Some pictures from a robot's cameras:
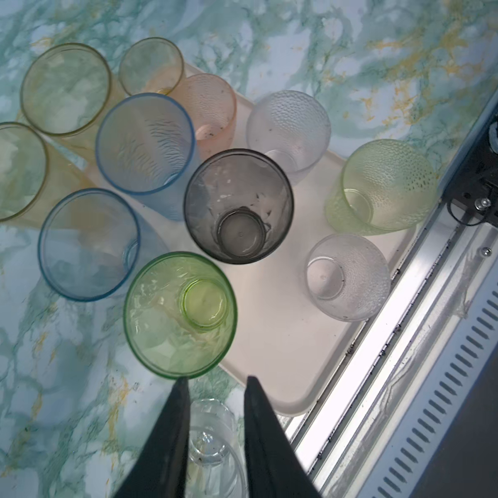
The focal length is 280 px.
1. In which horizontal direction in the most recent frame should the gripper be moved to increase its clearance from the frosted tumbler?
right
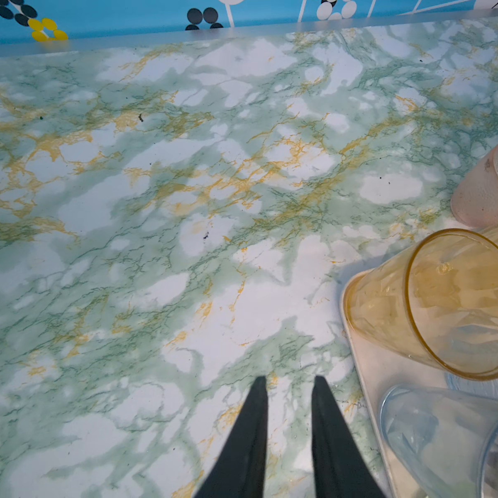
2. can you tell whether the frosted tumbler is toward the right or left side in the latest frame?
right
